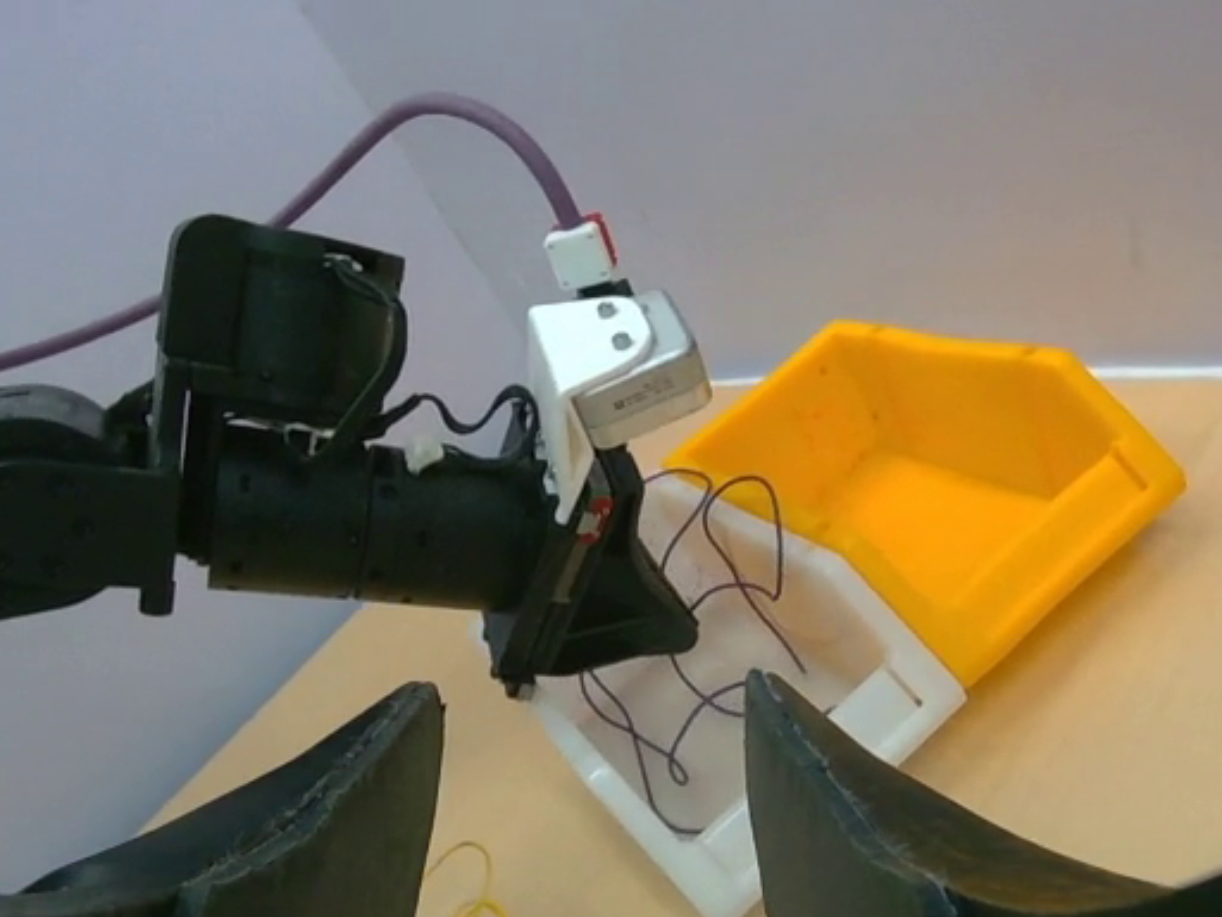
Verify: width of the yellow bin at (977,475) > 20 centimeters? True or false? False.
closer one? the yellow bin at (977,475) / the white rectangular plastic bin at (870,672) The white rectangular plastic bin.
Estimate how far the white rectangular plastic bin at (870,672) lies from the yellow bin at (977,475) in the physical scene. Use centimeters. 15.3 centimeters.
